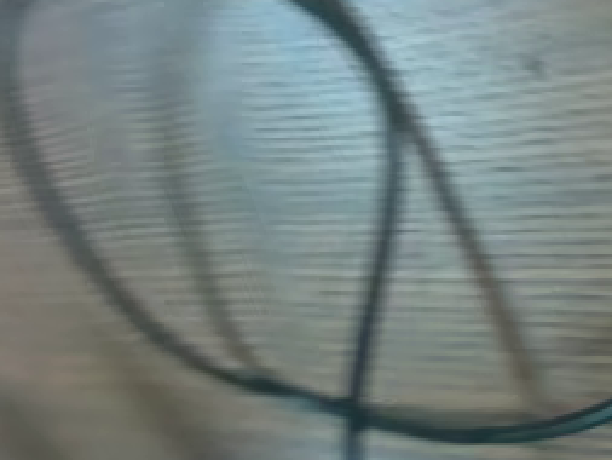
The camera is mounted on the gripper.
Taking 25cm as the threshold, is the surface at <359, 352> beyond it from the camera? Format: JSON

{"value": false}

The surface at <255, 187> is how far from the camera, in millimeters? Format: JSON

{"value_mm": 184}

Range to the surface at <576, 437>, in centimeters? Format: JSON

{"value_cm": 14.6}

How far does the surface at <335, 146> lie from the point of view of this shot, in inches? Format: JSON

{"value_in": 6.6}

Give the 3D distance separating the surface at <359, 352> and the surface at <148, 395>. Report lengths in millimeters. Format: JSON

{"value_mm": 72}

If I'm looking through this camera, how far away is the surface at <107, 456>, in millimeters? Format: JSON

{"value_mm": 236}

